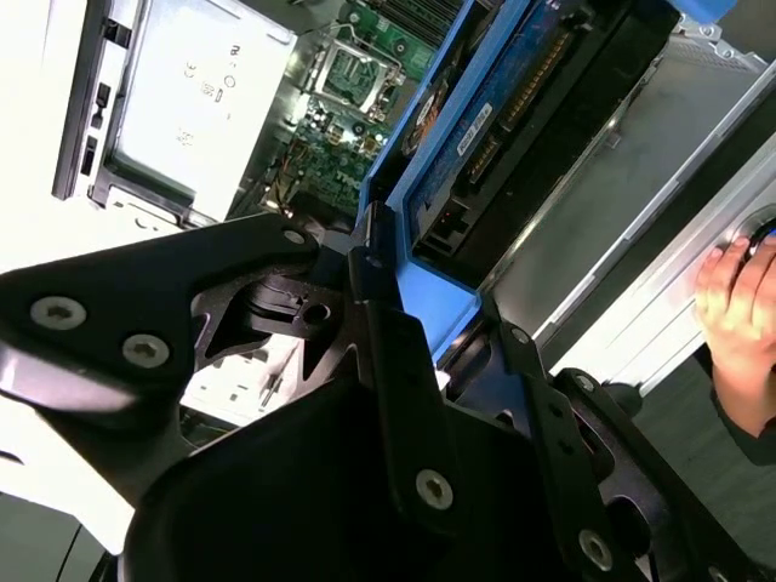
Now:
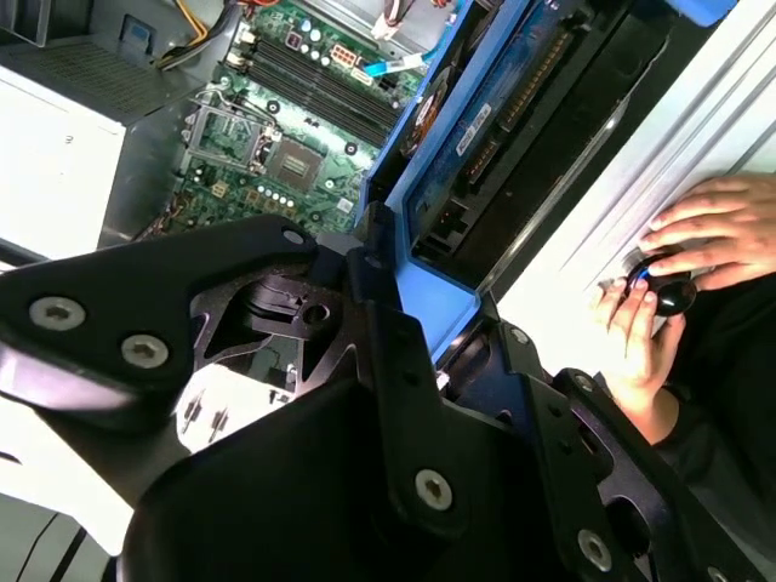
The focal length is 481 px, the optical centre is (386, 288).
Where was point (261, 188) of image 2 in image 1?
[378, 137]
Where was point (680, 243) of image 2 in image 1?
out of view
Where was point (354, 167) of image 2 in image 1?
hidden
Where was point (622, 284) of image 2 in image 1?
[744, 245]
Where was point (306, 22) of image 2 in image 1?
out of view
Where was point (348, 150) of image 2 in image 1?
hidden
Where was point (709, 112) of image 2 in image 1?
out of view
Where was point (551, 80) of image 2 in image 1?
moved
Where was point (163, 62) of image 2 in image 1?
out of view
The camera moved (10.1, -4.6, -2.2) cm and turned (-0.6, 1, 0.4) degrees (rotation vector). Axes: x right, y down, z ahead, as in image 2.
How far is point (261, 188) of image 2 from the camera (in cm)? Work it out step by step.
In image 1: (378, 137)
Lens distortion: small
Corrected for the turn = (378, 137) rotated by (0.6, -1, -0.4) degrees = (368, 131)
Shift in x = 368 - 261 = 107 px
Pixels from centre = 368 - 386 = -18 px
Depth = (focal length * move right - pixels from centre * move ahead) / shift = (481 * 10.1 - (-18) * (-2.2)) / 107 = (4858.1 - 39.6) / 107 = 4818.5 / 107 = 45.0 cm
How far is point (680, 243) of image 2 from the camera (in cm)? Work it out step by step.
In image 1: out of view, so can't triangulate
Depth by eye: about 47.9 cm
